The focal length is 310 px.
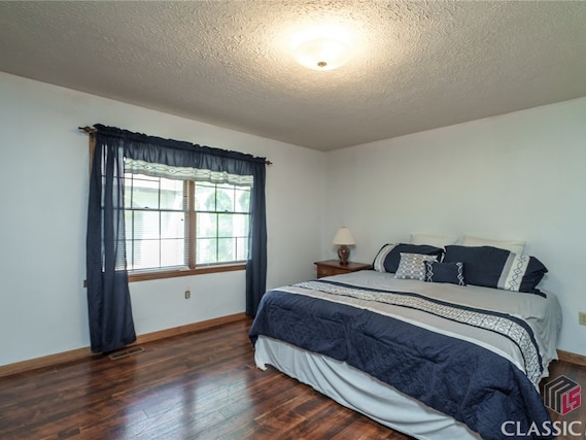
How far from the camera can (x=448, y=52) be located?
207cm

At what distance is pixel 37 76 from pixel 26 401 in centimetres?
245

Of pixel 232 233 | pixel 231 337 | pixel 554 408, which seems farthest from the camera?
pixel 232 233

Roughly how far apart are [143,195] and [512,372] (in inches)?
131

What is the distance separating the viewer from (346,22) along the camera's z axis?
1777mm

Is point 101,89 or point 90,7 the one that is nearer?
point 90,7

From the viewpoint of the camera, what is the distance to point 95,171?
2.89m

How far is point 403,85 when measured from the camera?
2576 millimetres

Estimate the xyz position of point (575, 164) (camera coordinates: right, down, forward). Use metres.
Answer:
(2.58, -0.51, 2.82)

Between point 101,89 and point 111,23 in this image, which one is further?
point 101,89

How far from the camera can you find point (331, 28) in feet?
6.05

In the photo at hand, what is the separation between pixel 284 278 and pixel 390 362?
2795mm

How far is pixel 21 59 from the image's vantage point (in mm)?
2313

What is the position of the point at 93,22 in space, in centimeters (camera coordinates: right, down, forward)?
(-115, -114, 185)

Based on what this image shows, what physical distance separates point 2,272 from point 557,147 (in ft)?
16.2

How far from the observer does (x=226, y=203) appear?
3.95 meters

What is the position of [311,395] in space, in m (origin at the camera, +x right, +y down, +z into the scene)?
(0.14, 1.26, 2.26)

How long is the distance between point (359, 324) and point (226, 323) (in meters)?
2.28

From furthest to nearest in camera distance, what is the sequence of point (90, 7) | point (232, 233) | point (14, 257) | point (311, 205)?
1. point (311, 205)
2. point (232, 233)
3. point (14, 257)
4. point (90, 7)

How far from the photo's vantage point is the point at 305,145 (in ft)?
15.4

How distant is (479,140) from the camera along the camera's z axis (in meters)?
3.41

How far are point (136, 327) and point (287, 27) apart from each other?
3025mm

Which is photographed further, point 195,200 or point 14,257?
point 195,200
